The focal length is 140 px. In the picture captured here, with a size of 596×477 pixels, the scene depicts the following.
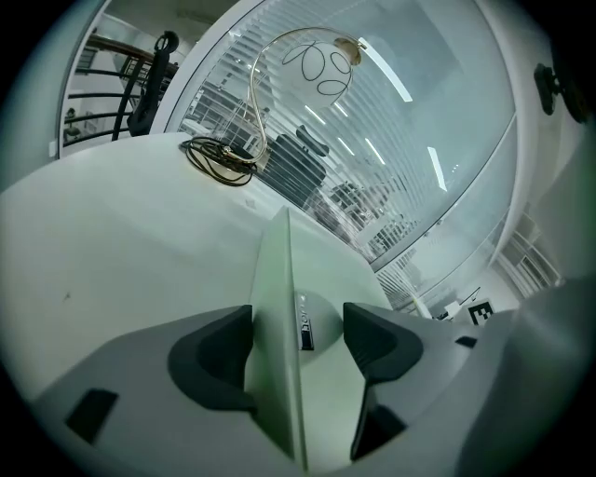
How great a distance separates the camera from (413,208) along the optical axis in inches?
19.50

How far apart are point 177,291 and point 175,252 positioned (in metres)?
0.04

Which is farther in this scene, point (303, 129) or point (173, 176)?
point (303, 129)

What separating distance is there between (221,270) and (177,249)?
4.6cm

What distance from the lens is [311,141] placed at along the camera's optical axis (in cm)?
33.1

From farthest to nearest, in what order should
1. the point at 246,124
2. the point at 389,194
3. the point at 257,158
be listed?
the point at 389,194, the point at 246,124, the point at 257,158

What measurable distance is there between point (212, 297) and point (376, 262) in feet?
2.52

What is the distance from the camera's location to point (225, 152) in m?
0.24

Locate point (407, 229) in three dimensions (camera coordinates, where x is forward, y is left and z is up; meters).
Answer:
(0.566, -0.518, 0.042)

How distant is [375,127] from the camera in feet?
1.02

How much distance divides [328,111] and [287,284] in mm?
417

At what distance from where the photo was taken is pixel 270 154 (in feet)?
1.11

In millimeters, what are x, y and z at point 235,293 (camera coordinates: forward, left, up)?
(121, 59, -52)

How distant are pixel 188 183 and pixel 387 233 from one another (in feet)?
2.27

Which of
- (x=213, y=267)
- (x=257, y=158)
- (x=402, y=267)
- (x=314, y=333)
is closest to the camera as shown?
(x=314, y=333)

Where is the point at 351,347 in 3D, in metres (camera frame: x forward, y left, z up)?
(0.071, -0.033, -0.068)

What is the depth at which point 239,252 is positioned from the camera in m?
0.16

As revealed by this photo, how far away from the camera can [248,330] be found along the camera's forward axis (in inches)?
2.84

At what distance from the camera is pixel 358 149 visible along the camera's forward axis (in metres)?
0.35

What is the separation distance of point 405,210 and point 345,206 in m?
0.28

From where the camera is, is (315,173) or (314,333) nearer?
(314,333)

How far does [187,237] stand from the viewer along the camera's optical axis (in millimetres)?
121

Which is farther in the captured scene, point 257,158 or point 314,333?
point 257,158
